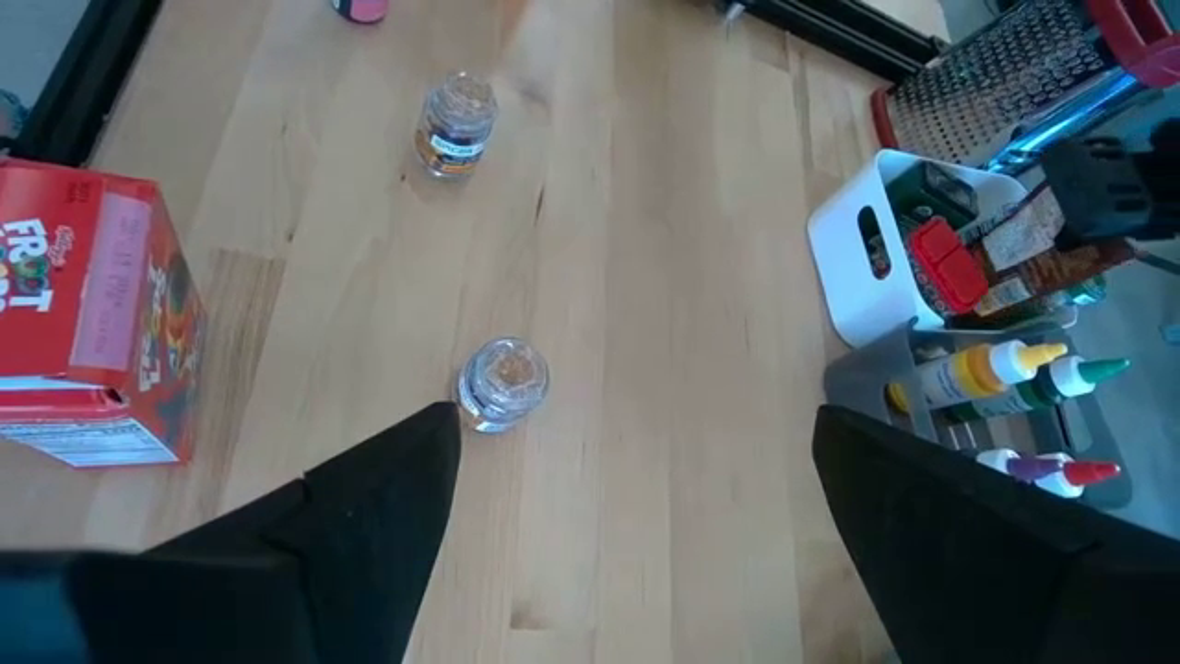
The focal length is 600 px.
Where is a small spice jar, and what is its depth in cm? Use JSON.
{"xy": [456, 120], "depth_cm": 33.2}
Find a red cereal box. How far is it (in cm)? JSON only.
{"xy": [100, 305], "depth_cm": 16.9}
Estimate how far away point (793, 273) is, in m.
0.477
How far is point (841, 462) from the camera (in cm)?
9.7
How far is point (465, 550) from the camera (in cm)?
30.5
